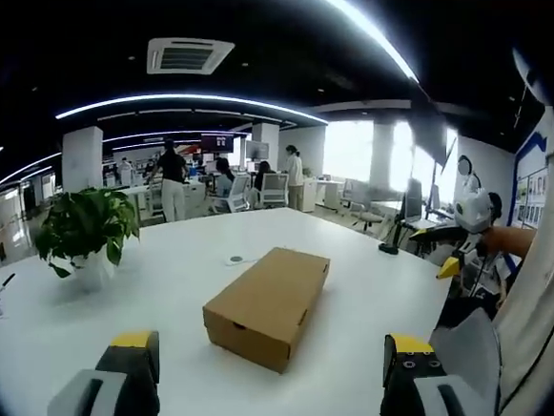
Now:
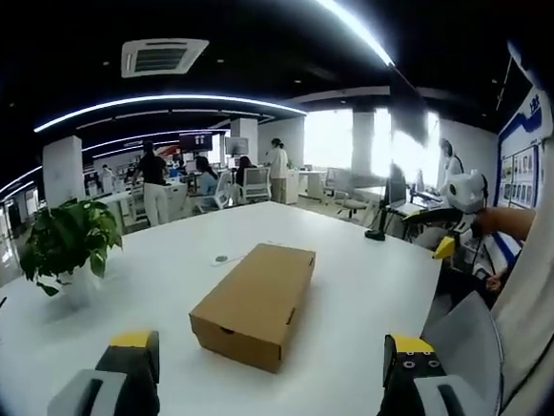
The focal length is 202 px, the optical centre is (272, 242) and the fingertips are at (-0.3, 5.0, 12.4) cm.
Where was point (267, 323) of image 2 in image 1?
[279, 322]
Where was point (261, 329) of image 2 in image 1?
[273, 327]
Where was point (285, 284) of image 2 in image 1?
[298, 287]
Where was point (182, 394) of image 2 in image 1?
[188, 389]
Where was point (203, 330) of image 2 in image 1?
[215, 324]
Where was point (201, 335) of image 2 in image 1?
[212, 329]
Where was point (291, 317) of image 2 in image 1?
[302, 318]
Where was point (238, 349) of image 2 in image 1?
[248, 346]
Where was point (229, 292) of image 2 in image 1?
[243, 290]
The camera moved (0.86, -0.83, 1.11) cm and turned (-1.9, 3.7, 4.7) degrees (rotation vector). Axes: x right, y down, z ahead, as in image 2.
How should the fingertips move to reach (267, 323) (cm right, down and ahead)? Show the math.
Match in image 1: (279, 322)
Lens distortion: small
Without the rotation = (279, 322) rotated by (1.9, -3.7, -4.7) degrees = (272, 314)
Shift in y = 314 - 323 = -9 px, too small to triangulate
Depth by eye ≈ 28.1 cm
Right of the camera ≈ -0.7 cm
Down from the camera ≈ 12.0 cm
From the fingertips = (right, down, depth) - fingertips = (-0.7, 12.0, 28.1) - (-0.3, 5.0, 12.4) = (-0.4, 7.0, 15.7) cm
Between the fingers? no
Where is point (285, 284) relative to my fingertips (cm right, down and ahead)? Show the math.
Match in image 1: (298, 287)
Lens distortion: small
Without the rotation = (298, 287) rotated by (1.9, -3.7, -4.7) degrees = (288, 278)
Shift in y = 278 - 284 = -6 px, too small to triangulate
Depth by eye ≈ 37.1 cm
Right of the camera ≈ 2.4 cm
Down from the camera ≈ 7.9 cm
From the fingertips = (right, down, depth) - fingertips = (2.4, 7.9, 37.1) - (-0.3, 5.0, 12.4) = (2.7, 2.9, 24.7) cm
Between the fingers? no
